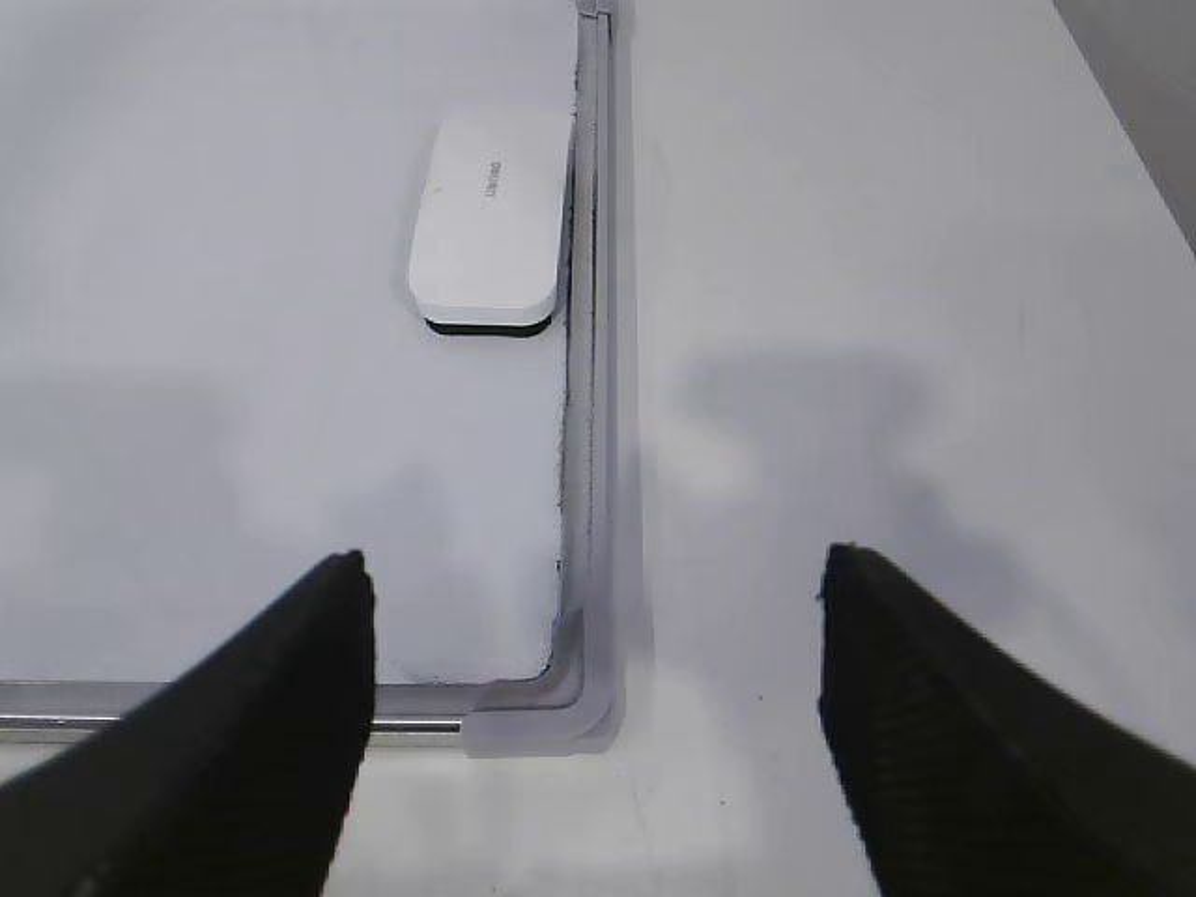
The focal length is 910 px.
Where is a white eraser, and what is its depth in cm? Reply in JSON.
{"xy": [483, 266], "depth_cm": 37.2}
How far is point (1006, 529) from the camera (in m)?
0.340
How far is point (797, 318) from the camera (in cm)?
40.0
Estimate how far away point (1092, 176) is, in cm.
45.7
